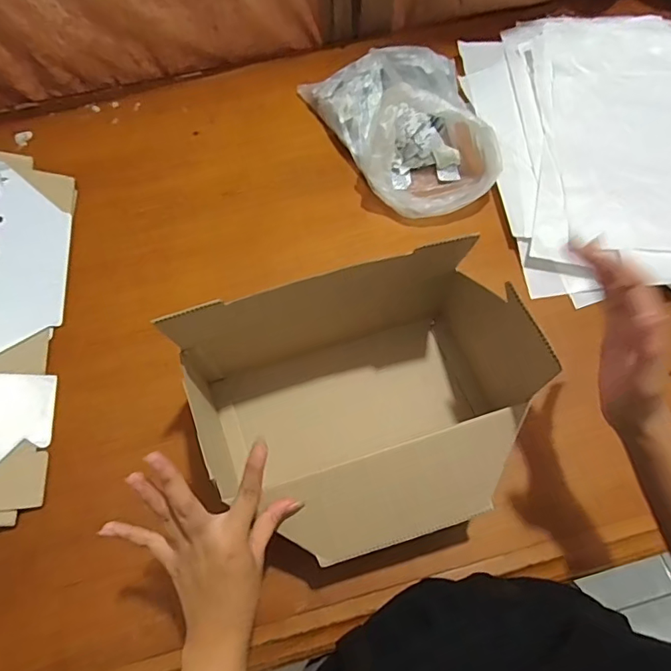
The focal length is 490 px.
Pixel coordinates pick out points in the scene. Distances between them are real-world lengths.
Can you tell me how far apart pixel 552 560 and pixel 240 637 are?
1.001ft

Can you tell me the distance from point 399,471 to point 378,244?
29.6 cm

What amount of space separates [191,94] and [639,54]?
624 mm

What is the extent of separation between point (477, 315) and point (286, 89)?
0.438 m

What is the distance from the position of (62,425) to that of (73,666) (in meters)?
0.230

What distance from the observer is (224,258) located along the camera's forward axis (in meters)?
0.612

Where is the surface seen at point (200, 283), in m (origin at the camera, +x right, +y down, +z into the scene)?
(-0.167, -0.064, 0.601)

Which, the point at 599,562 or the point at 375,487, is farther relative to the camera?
the point at 599,562

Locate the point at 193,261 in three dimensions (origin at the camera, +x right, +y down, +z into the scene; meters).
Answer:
(-0.179, -0.093, 0.613)

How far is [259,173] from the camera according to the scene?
655mm

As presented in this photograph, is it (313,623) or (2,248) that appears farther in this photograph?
(2,248)

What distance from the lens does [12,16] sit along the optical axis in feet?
1.897

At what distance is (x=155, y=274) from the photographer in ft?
1.985

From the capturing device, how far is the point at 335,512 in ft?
1.327

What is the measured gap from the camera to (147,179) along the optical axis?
2.126ft

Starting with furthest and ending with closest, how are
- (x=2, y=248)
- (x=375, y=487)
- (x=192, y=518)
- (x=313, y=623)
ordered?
(x=2, y=248) > (x=313, y=623) > (x=375, y=487) > (x=192, y=518)

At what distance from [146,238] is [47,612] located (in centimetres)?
41.9

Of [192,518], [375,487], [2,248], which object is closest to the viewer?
[192,518]

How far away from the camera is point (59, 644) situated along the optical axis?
458 millimetres

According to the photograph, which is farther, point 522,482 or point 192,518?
point 522,482

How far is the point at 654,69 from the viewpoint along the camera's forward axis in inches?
25.09

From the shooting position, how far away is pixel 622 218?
0.581 meters

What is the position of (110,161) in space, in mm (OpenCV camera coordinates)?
(-302, -234, 654)
